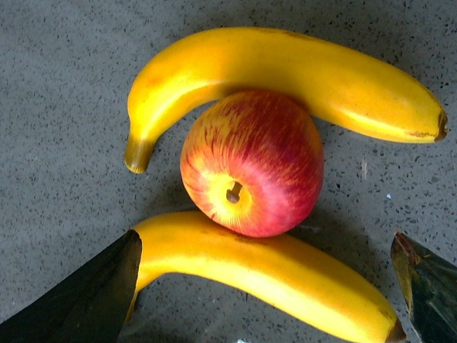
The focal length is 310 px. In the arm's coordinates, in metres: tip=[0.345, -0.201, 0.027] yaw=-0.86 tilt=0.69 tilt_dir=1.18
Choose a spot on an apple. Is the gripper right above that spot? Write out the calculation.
Apple: at (252, 162)
Going straight down, the gripper lands at: (287, 230)
Gap right in the picture ~ -0.011 m
Gap up in the picture ~ 0.030 m
Picture right, in the arm's axes = (cos(yaw), sin(yaw)) = (cos(-0.86), sin(-0.86)) = (0.652, -0.758)
Picture up, in the arm's axes = (-sin(yaw), cos(yaw)) = (0.758, 0.652)
Move = gap right * picture right + gap up * picture up = -0.011 * (0.652, -0.758) + 0.030 * (0.758, 0.652) = (0.016, 0.028) m
Goal = tip + move = (0.345, -0.201) + (0.016, 0.028) = (0.361, -0.173) m
Distance to move = sqrt(0.016**2 + 0.028**2) = 0.032 m
Lined up (within 0.02 m)? 0.032 >= 0.02, so no
